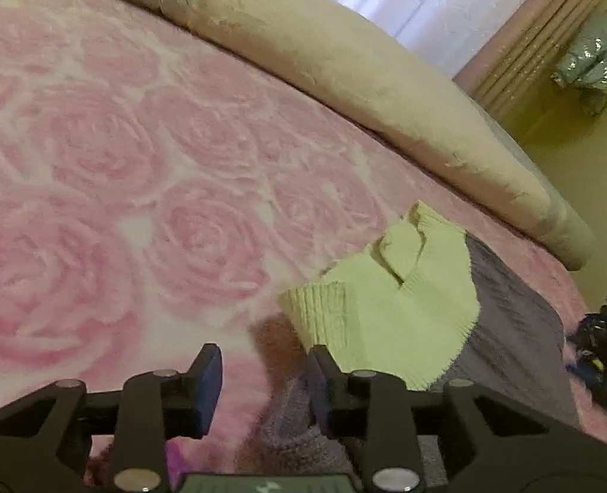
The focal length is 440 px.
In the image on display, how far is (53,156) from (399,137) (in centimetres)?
57.9

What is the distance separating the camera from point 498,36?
1.644m

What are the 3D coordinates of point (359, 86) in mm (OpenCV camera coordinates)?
(92, -253, 661)

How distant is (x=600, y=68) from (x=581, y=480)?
212.2 centimetres

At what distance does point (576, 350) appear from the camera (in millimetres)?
665

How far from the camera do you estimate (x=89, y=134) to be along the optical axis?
283mm

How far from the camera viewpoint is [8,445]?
0.057 meters

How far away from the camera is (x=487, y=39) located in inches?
65.47

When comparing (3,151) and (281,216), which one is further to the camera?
(281,216)

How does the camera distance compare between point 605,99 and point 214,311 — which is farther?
point 605,99

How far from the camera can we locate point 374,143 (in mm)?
675

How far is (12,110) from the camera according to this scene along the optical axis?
248 mm

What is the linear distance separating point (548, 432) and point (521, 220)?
0.938 m

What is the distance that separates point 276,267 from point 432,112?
0.554 m

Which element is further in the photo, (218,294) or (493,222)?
(493,222)

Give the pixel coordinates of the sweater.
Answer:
(401, 319)

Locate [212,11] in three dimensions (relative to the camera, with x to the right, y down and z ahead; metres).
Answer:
(-0.122, -0.330, 0.545)

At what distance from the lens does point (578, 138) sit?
5.754 feet
